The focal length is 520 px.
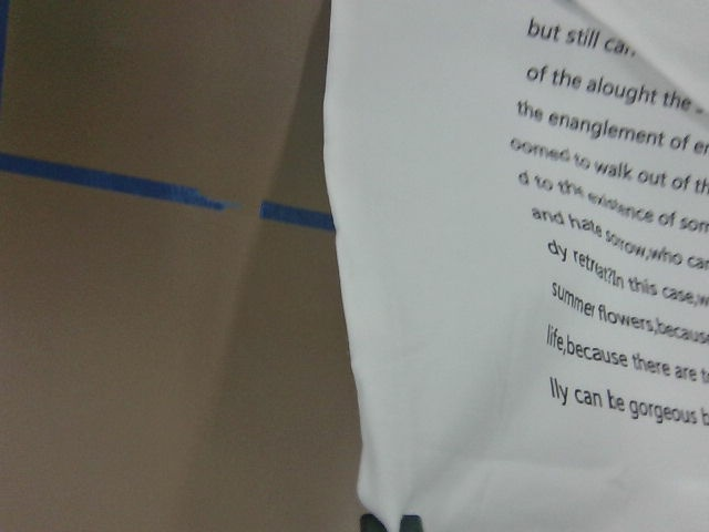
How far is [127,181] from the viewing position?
0.29 meters

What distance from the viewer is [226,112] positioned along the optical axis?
0.30 meters

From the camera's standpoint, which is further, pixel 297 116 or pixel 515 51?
pixel 297 116

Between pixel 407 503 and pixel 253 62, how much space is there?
242 mm

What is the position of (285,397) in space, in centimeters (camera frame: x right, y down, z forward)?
(-4.3, 7.8, 31.4)

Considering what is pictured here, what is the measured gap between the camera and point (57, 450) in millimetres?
311

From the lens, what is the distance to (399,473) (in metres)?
0.18

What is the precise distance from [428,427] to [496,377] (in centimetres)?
4.6

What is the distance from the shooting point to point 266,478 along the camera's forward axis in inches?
12.63

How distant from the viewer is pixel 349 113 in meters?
0.26

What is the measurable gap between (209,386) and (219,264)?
74 mm

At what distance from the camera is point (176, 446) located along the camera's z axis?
31.4cm

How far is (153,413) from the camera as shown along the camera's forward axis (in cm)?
31.0

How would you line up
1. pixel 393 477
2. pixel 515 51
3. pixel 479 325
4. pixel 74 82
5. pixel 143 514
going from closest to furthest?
pixel 393 477 < pixel 479 325 < pixel 515 51 < pixel 74 82 < pixel 143 514

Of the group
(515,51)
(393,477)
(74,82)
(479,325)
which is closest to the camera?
(393,477)

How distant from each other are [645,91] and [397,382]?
20.3 cm

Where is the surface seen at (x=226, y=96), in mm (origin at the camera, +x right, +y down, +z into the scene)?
(-74, -99, 296)

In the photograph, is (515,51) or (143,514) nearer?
(515,51)

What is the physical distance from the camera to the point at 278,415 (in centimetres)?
31.5

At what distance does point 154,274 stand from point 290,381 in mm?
102

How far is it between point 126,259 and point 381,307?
16.4cm

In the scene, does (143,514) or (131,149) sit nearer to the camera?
(131,149)

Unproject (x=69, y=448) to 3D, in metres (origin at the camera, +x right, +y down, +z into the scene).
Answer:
(-0.173, 0.109, 0.311)
